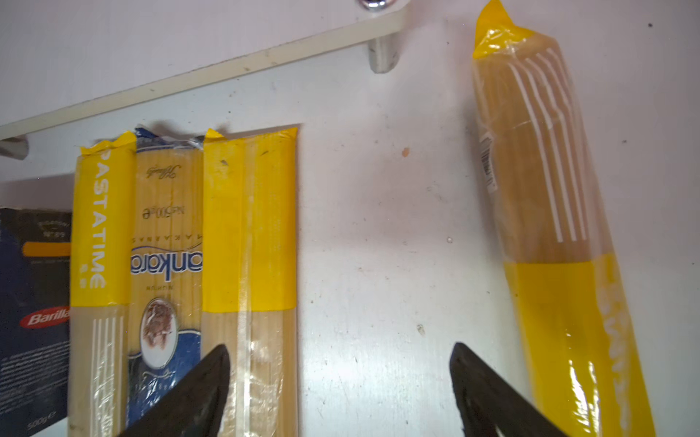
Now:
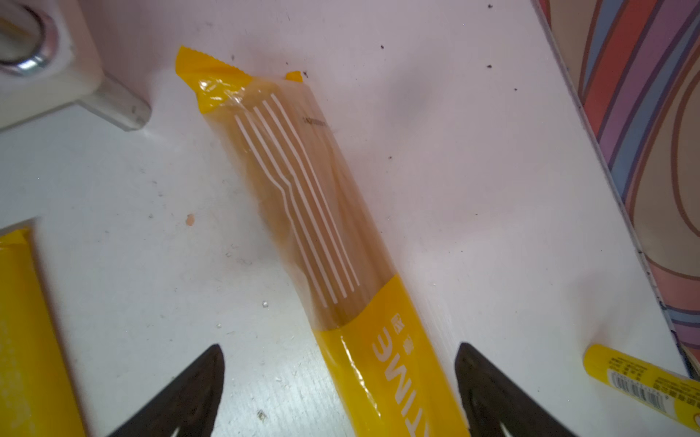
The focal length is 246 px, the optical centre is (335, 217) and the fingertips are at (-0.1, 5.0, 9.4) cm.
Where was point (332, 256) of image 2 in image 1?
[572, 203]
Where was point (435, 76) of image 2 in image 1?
out of view
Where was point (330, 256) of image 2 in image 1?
[570, 203]
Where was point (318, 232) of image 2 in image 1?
[571, 176]
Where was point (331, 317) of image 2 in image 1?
[553, 252]
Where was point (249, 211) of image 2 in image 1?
[457, 157]
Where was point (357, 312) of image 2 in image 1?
[582, 260]
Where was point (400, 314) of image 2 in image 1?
[614, 287]
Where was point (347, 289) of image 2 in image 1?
[578, 235]
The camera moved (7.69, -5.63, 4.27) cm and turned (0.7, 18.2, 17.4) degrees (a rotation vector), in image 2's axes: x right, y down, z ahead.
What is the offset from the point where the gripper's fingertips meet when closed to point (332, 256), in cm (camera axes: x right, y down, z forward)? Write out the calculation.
Match in image 1: (572, 203)
Lens distortion: small
With the camera's turn undone = (572, 203) rotated by (-0.7, -18.2, -17.4) degrees = (443, 162)
Parallax in x = 443 - 332 = 111 px
Pixels from centre = 443 - 335 = 108 px
Depth = (focal length * move right - pixels from centre * move ahead) / parallax = (246 * 7.69 - 108 * 4.27) / 111 = (1891.74 - 461.16) / 111 = 1430.58 / 111 = 12.9 cm
Right of the camera ≈ -0.2 cm
Down from the camera ≈ 1.9 cm
Offset = (right, down, depth) - fingertips = (-0.2, 1.9, 12.9) - (-0.1, 5.0, 9.4) = (-0.1, -3.1, 3.5) cm
Is that point where the fingertips would close? no
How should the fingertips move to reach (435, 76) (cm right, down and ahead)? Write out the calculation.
Match in image 1: out of view, so can't triangulate
Estimated depth ≈ 19.3 cm
Right of the camera ≈ 7.9 cm
Down from the camera ≈ -10.4 cm
Offset = (right, down, depth) - fingertips = (7.9, -10.4, 19.3) - (-0.1, 5.0, 9.4) = (8.0, -15.4, 9.9) cm
Is that point where the fingertips would close? no
